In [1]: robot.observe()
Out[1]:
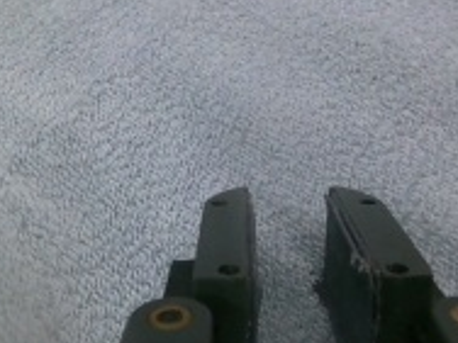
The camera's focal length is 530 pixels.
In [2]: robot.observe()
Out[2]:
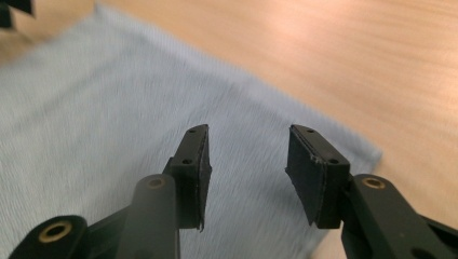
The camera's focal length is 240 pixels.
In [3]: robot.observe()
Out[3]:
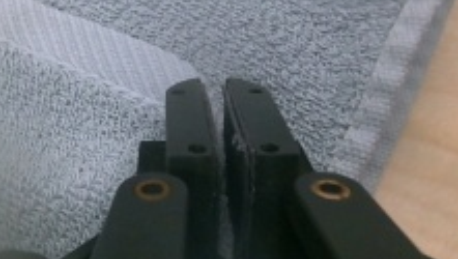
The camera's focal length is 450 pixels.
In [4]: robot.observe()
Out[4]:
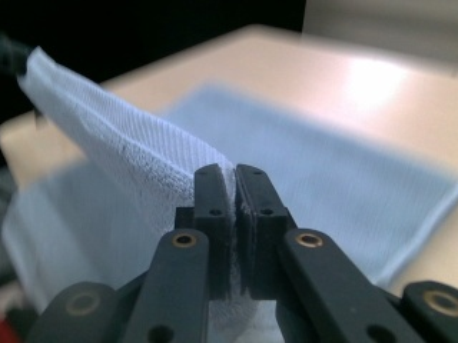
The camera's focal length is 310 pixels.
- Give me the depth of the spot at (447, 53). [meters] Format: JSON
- {"answer_m": 1.391}
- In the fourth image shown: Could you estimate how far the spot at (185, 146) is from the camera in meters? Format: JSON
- {"answer_m": 0.112}
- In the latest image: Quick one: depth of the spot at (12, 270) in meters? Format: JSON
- {"answer_m": 0.441}
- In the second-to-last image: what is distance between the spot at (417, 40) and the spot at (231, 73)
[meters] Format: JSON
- {"answer_m": 0.040}
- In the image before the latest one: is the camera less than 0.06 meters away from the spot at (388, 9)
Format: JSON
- {"answer": false}
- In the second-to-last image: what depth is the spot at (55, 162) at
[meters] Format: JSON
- {"answer_m": 0.097}
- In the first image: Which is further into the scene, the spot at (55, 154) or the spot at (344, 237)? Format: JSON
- {"answer": "spot at (55, 154)"}
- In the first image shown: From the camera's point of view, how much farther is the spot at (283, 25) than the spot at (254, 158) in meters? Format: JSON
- {"answer_m": 0.034}
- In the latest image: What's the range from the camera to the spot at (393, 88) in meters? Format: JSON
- {"answer_m": 0.489}
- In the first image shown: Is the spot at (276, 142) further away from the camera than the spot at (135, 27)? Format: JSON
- {"answer": false}
